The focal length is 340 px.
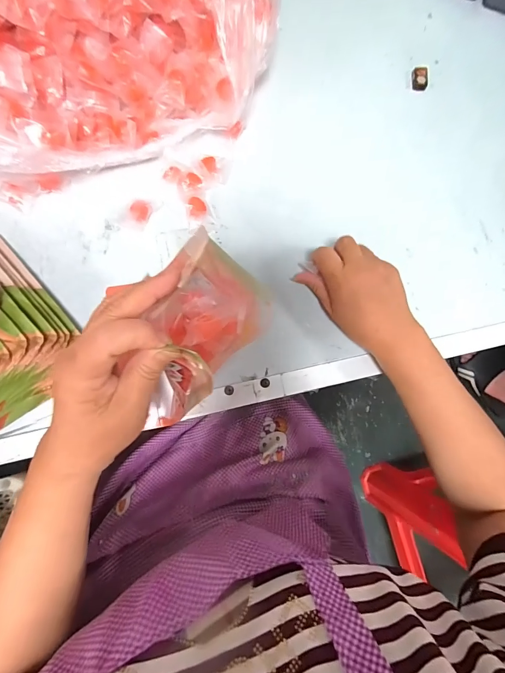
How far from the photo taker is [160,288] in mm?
217

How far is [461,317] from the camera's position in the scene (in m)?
0.387

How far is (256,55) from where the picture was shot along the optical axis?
0.345 m

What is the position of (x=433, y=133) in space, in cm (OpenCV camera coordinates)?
(22.1, -24.8, 41.5)

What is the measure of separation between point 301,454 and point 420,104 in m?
0.461

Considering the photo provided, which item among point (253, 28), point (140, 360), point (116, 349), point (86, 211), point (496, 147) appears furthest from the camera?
point (496, 147)

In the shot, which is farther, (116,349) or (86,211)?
(86,211)

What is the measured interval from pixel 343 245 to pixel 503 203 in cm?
23.3

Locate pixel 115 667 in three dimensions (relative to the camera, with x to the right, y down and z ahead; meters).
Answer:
(-0.077, 0.185, 0.190)

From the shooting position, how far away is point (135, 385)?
21.3cm

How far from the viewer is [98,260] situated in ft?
1.221

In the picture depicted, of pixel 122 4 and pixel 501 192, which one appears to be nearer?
pixel 122 4

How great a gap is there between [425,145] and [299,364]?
307 mm

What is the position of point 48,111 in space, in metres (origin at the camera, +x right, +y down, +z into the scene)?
(-0.206, -0.228, 0.344)

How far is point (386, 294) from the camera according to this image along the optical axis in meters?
0.324

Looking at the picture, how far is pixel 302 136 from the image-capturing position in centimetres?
40.7

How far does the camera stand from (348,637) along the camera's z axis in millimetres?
198

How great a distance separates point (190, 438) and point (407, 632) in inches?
11.80

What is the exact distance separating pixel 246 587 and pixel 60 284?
1.103ft

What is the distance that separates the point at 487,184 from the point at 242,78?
0.311 metres

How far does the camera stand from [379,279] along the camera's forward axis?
0.322m

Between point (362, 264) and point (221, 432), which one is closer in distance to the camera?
point (362, 264)

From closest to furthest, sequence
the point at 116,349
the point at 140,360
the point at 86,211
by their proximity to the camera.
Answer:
the point at 116,349 → the point at 140,360 → the point at 86,211
